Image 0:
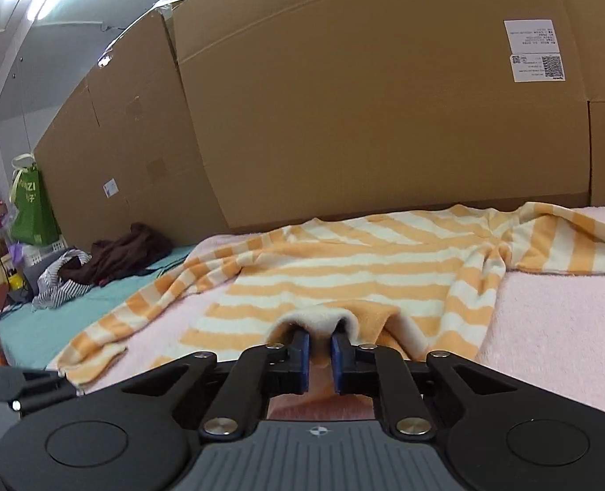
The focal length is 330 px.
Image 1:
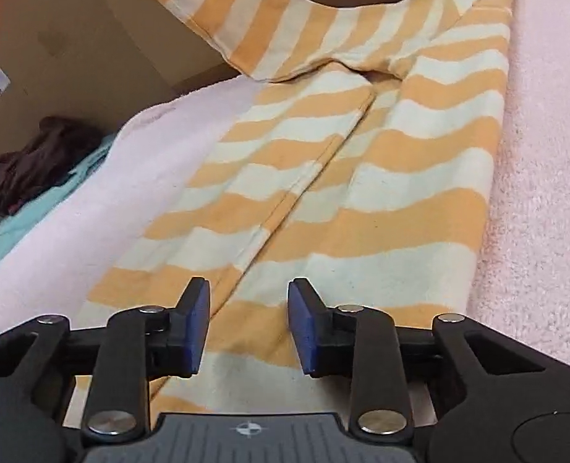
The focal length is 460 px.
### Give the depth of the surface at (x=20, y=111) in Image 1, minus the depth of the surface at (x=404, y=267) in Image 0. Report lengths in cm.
46.9 centimetres

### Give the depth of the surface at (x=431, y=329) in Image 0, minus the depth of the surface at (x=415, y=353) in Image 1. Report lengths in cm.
16.1 centimetres

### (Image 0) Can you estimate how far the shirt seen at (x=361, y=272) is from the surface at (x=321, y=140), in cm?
23.3 centimetres

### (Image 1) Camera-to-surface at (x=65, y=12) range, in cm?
59.7 centimetres

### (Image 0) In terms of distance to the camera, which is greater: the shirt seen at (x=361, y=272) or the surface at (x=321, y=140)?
the surface at (x=321, y=140)

